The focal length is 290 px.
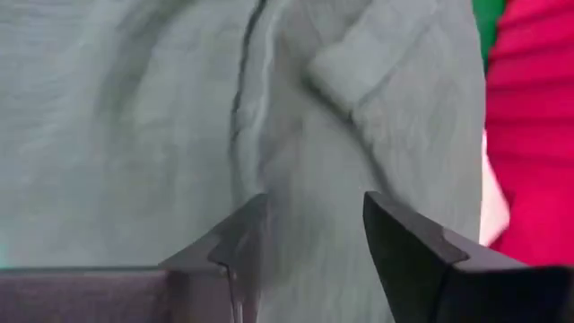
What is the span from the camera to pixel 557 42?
0.235 metres

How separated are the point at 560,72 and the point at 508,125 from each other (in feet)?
0.168

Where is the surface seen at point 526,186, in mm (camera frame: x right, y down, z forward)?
(192, 19, 230)

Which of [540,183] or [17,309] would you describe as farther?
[540,183]

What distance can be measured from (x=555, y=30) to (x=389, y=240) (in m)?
0.280

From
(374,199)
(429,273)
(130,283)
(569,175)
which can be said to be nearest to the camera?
(130,283)

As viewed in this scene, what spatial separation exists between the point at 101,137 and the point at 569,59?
0.325m

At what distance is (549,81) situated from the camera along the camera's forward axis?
23.4 centimetres

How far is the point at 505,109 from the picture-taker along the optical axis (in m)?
0.262

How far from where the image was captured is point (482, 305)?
51 millimetres

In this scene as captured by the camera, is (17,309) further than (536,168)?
No

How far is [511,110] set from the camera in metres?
0.256

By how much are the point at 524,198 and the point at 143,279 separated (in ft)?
0.934

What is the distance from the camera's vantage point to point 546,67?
23.8 cm

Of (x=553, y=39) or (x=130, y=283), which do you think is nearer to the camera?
(x=130, y=283)

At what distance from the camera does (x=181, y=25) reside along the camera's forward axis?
0.480 feet

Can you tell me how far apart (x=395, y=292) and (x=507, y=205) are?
0.708 ft

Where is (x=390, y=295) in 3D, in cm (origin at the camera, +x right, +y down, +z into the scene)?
(3.1, 3.9, 8.5)

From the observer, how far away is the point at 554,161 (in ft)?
0.712

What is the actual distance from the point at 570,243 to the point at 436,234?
0.668ft

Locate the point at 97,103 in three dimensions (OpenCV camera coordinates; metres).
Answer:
(-0.087, -0.027, 0.132)

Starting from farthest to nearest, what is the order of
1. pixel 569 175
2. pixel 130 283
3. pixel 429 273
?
pixel 569 175, pixel 429 273, pixel 130 283

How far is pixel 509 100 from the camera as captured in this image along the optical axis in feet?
0.854
